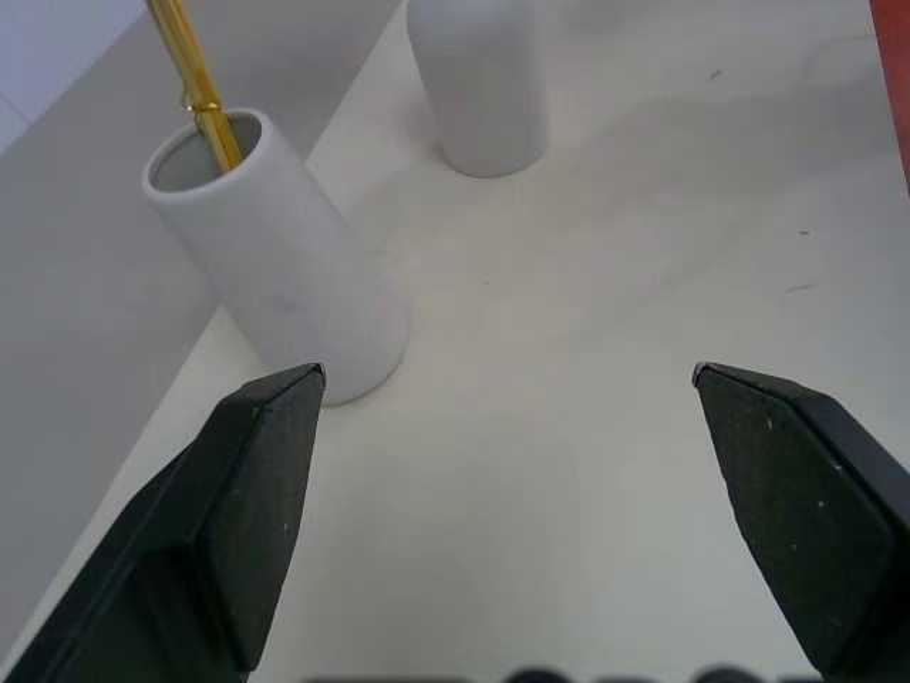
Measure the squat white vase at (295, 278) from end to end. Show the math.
Actual span ~ 15.1 cm
Opposite edges: (187, 127), (373, 387)
Apparent span = sqrt((373 - 187)**2 + (387 - 127)**2) = 320 px
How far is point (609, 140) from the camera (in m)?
0.367
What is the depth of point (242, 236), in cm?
22.2
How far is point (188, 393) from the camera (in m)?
0.339
